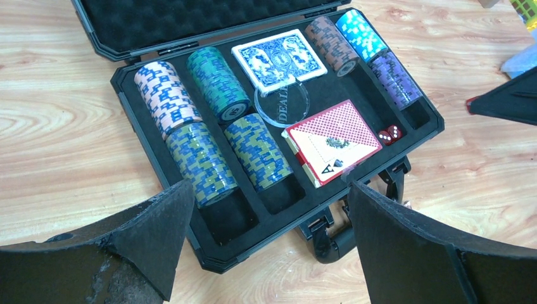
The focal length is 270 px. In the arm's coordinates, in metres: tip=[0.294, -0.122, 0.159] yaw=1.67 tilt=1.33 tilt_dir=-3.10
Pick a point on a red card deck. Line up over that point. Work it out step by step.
Red card deck: at (332, 140)
Spot straight below the gripper: (240, 225)
Gap right in the image ≈ 0.084 m
Gap up in the image ≈ 0.083 m
Image right, in the arm's axes = (cos(yaw), sin(yaw)) = (cos(1.67), sin(1.67)) = (-0.099, 0.995)
Image up, in the arm's axes = (-sin(yaw), cos(yaw)) = (-0.995, -0.099)
Move = gap right · image right + gap up · image up = 0.084 · (-0.099, 0.995) + 0.083 · (-0.995, -0.099) = (-0.091, 0.075) m
New position = tip + move = (0.294, -0.122) + (-0.091, 0.075) = (0.203, -0.047) m
Length of the move = √((-0.091)² + 0.075²) = 0.118 m
Already lined up (within 0.02 m)? 0.118 ≥ 0.02, so no
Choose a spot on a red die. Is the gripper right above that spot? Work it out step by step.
Red die: at (385, 136)
Spot straight below the gripper: (240, 225)
Gap right in the image ≈ 0.159 m
Gap up in the image ≈ 0.107 m
Image right, in the arm's axes = (cos(yaw), sin(yaw)) = (cos(1.67), sin(1.67)) = (-0.099, 0.995)
Image up, in the arm's axes = (-sin(yaw), cos(yaw)) = (-0.995, -0.099)
Move = gap right · image right + gap up · image up = 0.159 · (-0.099, 0.995) + 0.107 · (-0.995, -0.099) = (-0.122, 0.148) m
New position = tip + move = (0.294, -0.122) + (-0.122, 0.148) = (0.172, 0.026) m
Length of the move = √((-0.122)² + 0.148²) = 0.192 m
Lined up (within 0.02 m)? 0.192 ≥ 0.02, so no
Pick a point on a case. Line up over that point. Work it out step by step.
Case: at (135, 28)
Spot straight below the gripper: (240, 225)
Gap right in the image ≈ -0.121 m
Gap up in the image ≈ 0.178 m
Image right, in the arm's axes = (cos(yaw), sin(yaw)) = (cos(1.67), sin(1.67)) = (-0.099, 0.995)
Image up, in the arm's axes = (-sin(yaw), cos(yaw)) = (-0.995, -0.099)
Move = gap right · image right + gap up · image up = -0.121 · (-0.099, 0.995) + 0.178 · (-0.995, -0.099) = (-0.165, -0.138) m
New position = tip + move = (0.294, -0.122) + (-0.165, -0.138) = (0.129, -0.260) m
Length of the move = √((-0.165)² + (-0.138)²) = 0.215 m
Already lined up (within 0.02 m)? 0.215 ≥ 0.02, so no
